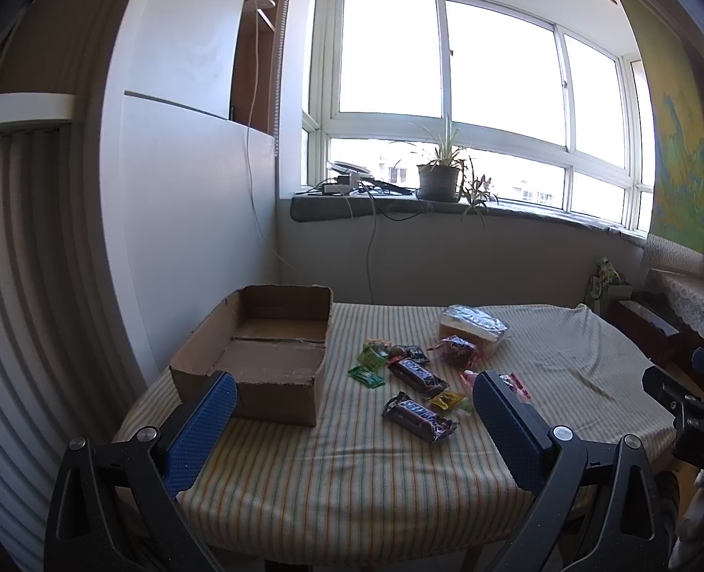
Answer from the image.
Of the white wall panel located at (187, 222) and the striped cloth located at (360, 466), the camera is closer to the striped cloth.
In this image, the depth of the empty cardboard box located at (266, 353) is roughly 38.2 centimeters.
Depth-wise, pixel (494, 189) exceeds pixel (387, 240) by 65.1 centimeters.
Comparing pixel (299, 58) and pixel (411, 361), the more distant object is pixel (299, 58).
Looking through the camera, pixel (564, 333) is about 43.0 centimeters away.
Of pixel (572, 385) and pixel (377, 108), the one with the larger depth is pixel (377, 108).
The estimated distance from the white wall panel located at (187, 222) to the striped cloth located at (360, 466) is 42.5 centimeters.
